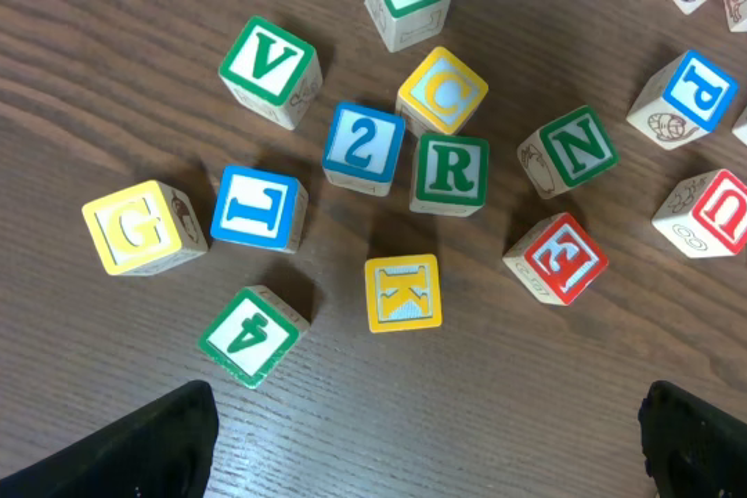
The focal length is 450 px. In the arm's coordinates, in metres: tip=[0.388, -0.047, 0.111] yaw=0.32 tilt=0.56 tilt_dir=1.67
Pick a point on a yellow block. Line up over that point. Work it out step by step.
Yellow block: pixel (401, 277)
Where the gripper would land: (386, 343)
Offset right in the image ~ 0.004 m
Offset up in the image ~ 0.030 m
Image right, in the arm's axes = (cos(yaw), sin(yaw)) = (cos(0.32), sin(0.32)) = (0.949, 0.315)
Image up, in the arm's axes = (-sin(yaw), cos(yaw)) = (-0.315, 0.949)
Move = offset right * image right + offset up * image up = 0.004 * (0.949, 0.315) + 0.030 * (-0.315, 0.949) = (-0.006, 0.030) m
Target = tip + move = (0.388, -0.047) + (-0.006, 0.030) = (0.382, -0.017) m
Length of the move = sqrt((-0.006)**2 + 0.030**2) = 0.031 m
Lined up already (within 0.02 m)? 0.031 >= 0.02, so no
